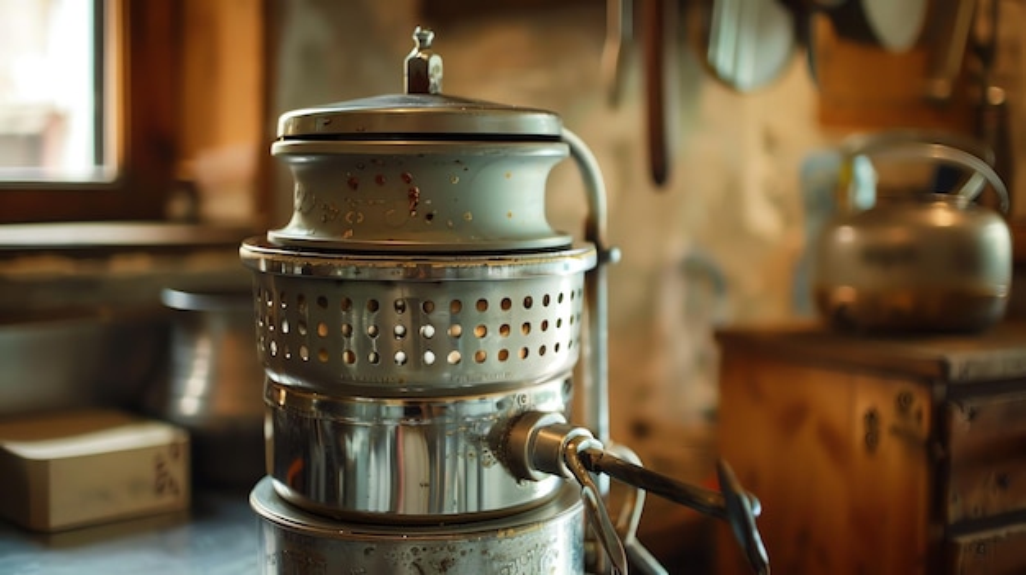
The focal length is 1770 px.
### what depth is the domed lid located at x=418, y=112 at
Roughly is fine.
4 ft.

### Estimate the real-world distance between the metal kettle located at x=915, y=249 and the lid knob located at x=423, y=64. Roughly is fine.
2 ft.

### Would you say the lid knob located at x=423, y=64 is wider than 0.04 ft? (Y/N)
Y.

